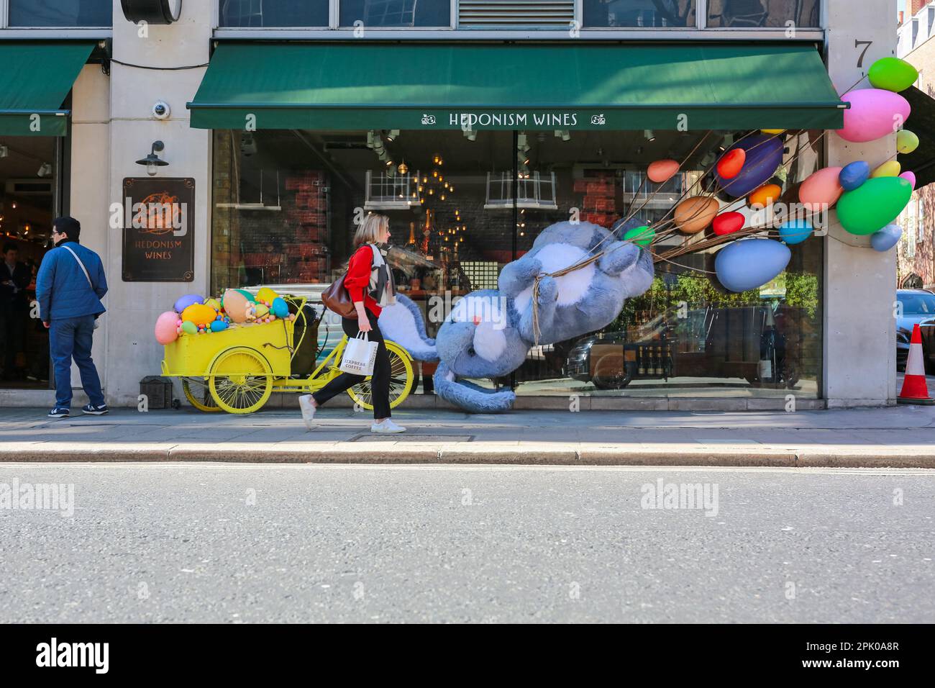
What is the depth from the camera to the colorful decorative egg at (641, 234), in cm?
1010.9
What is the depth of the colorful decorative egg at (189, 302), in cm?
985.2
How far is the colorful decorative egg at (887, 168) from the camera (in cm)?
984.4
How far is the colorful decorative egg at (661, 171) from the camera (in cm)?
1019.5
